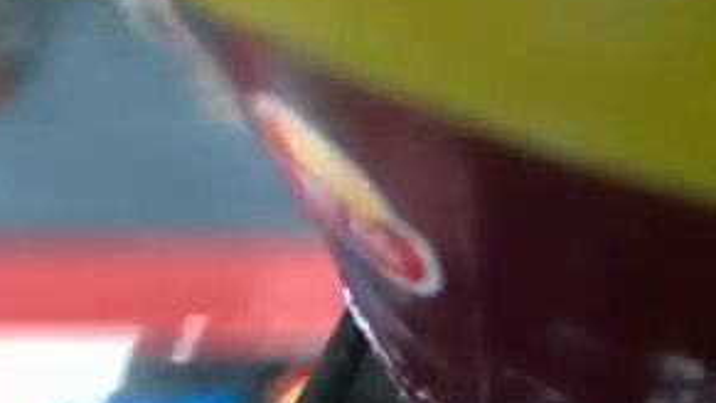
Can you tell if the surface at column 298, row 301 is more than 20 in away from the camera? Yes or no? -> No.
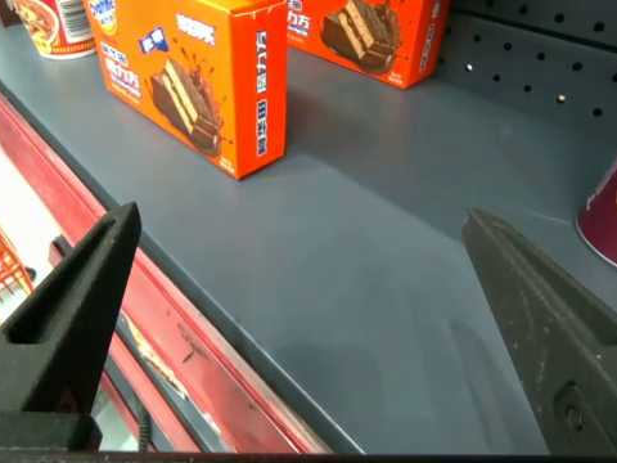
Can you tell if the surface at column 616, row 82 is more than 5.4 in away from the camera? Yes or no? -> Yes.
